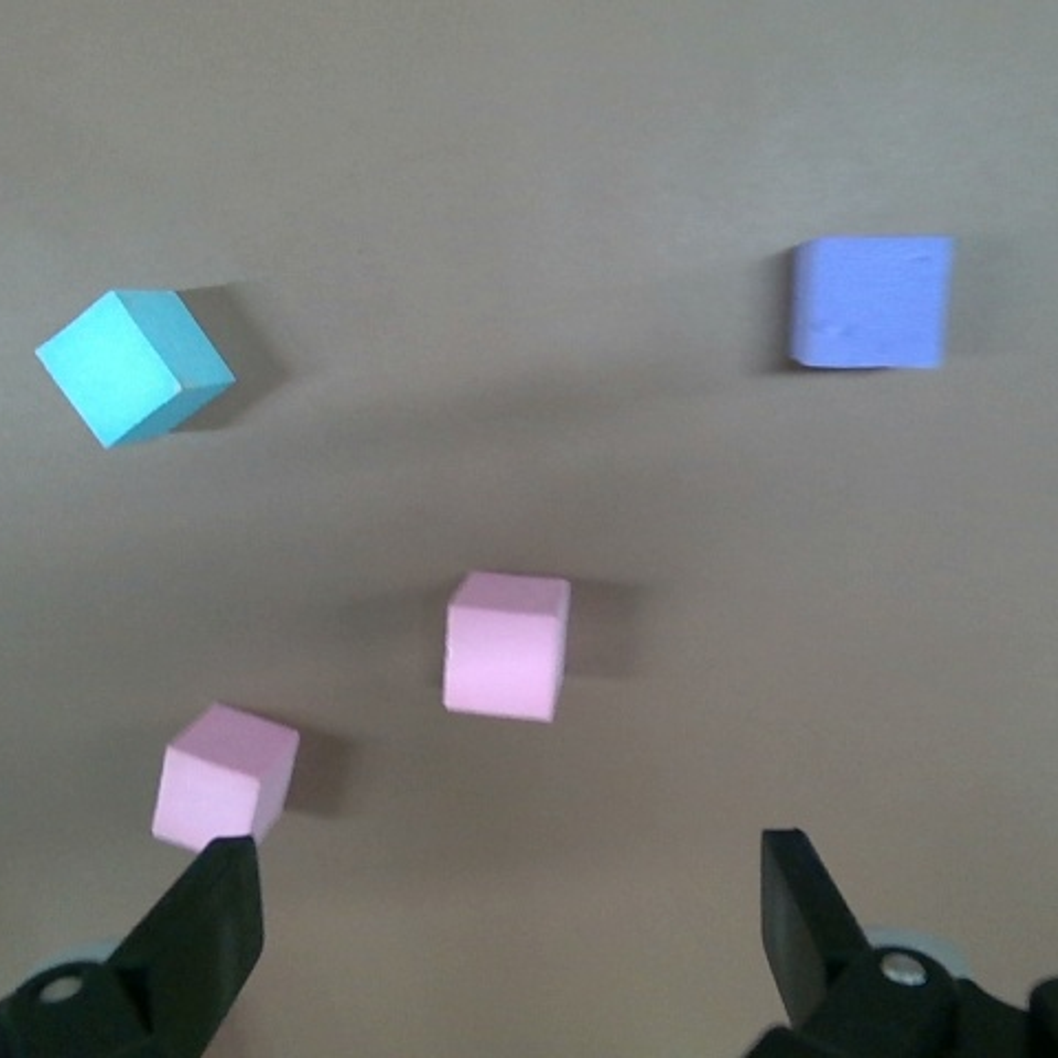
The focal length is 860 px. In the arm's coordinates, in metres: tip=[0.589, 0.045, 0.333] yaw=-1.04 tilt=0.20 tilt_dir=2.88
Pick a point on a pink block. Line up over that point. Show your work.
Pink block: pixel (508, 622)
Where the gripper would land: (627, 487)
Error right in the picture ≈ -0.059 m
Error up in the picture ≈ -0.061 m
Picture right, in the arm's axes = (cos(yaw), sin(yaw)) = (cos(-1.04), sin(-1.04)) = (0.506, -0.862)
Picture up, in the arm's axes = (-sin(yaw), cos(yaw)) = (0.862, 0.506)
Move = error right × picture right + error up × picture up = -0.059 × (0.506, -0.862) + (-0.061) × (0.862, 0.506) = (-0.082, 0.020) m
Target = tip + move = (0.589, 0.045) + (-0.082, 0.020) = (0.507, 0.065) m
Length of the move = √((-0.082)² + 0.020²) = 0.084 m
Lined up already (within 0.02 m)? 0.084 ≥ 0.02, so no
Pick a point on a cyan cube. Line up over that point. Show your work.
Cyan cube: pixel (135, 364)
Where the gripper would land: (627, 487)
Error right in the picture ≈ -0.253 m
Error up in the picture ≈ 0.075 m
Picture right, in the arm's axes = (cos(yaw), sin(yaw)) = (cos(-1.04), sin(-1.04)) = (0.506, -0.862)
Picture up, in the arm's axes = (-sin(yaw), cos(yaw)) = (0.862, 0.506)
Move = error right × picture right + error up × picture up = -0.253 × (0.506, -0.862) + 0.075 × (0.862, 0.506) = (-0.063, 0.256) m
Target = tip + move = (0.589, 0.045) + (-0.063, 0.256) = (0.526, 0.301) m
Length of the move = √((-0.063)² + 0.256²) = 0.264 m
Lined up already (within 0.02 m)? 0.264 ≥ 0.02, so no
